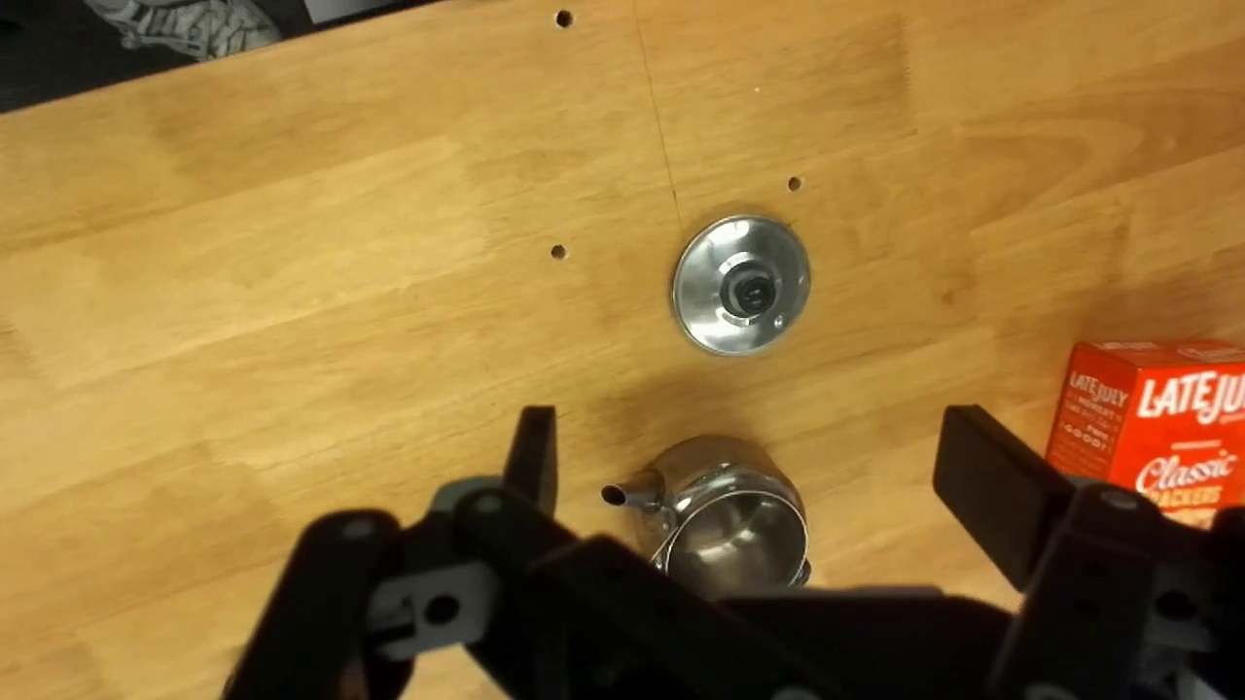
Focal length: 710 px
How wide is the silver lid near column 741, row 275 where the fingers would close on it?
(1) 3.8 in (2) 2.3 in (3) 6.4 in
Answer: 1
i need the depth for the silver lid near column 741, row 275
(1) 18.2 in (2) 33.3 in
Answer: 1
